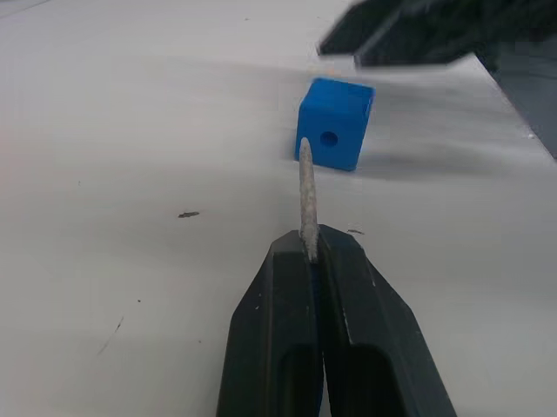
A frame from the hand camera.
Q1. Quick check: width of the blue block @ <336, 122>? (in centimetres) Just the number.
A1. 2.8

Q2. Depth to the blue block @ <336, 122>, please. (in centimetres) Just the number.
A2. 14.1

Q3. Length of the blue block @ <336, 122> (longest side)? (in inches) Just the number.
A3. 1.6

